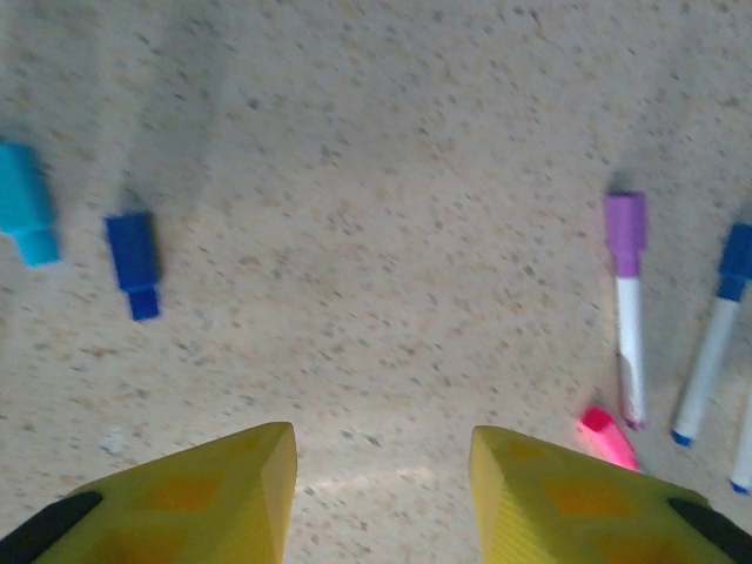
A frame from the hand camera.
Which way would a fan aimed from the dark blue cap at <129, 232> at the purple cap at <625, 208> push the air, left or right as seen by the camera? right
If the image were flipped vertically, which would be further left, the dark blue cap at <129, 232> or the pink cap at <599, 425>? the dark blue cap
If the pink cap at <599, 425> and the dark blue cap at <129, 232> swapped places, would the pink cap at <599, 425> look bigger to the camera afterward? yes
Viewing this photo on a small screen that starts at the top and scrolls down, which of the dark blue cap at <129, 232> or the pink cap at <599, 425> comes into view last? the pink cap
Which half of the photo could you skip when looking for the purple cap at <625, 208>, right or left? left
Does the pink cap at <599, 425> miss out on being the less distant of it and the dark blue cap at <129, 232> from the lens? yes
